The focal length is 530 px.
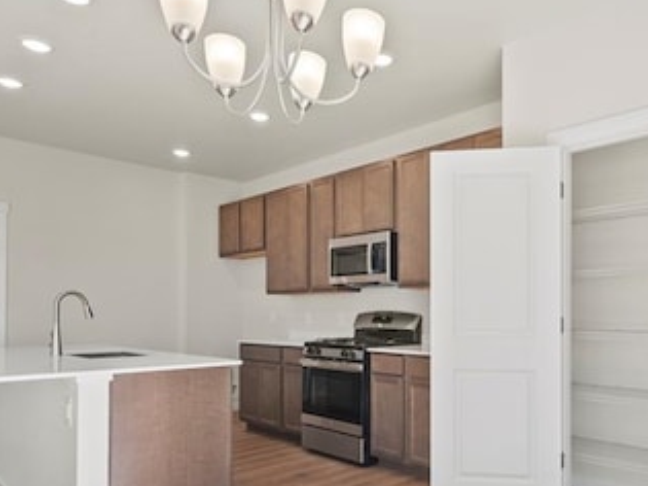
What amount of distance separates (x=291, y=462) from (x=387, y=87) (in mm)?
2874

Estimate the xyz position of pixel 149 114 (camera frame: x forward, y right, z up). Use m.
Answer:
(4.71, -1.31, 0.97)

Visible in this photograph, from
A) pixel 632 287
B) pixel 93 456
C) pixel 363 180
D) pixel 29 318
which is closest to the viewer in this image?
pixel 93 456

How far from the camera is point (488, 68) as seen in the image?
3505 millimetres

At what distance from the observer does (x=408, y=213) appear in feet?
13.6

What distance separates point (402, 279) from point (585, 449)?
6.02ft

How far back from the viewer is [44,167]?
5748 millimetres

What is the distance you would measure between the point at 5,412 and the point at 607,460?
3.78 metres

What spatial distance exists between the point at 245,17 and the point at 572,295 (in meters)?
2.56

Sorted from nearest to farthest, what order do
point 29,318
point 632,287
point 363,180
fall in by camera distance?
point 632,287 → point 363,180 → point 29,318

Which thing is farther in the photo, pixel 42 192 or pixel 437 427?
pixel 42 192

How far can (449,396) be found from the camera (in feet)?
9.22

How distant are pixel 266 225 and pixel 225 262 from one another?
110 cm

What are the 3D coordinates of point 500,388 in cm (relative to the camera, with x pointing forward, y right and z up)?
(269, 97, -79)

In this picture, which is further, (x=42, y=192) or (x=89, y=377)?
(x=42, y=192)

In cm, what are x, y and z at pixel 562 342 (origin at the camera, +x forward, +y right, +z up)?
(258, 127, -53)

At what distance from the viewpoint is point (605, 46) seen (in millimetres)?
2701

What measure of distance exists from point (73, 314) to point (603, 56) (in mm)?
5150

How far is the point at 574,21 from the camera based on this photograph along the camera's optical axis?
2847 mm

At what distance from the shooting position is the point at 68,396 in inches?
99.9

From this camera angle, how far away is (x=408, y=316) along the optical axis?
4.47m

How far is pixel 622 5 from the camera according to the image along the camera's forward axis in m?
2.65

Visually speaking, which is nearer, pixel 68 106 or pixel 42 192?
pixel 68 106
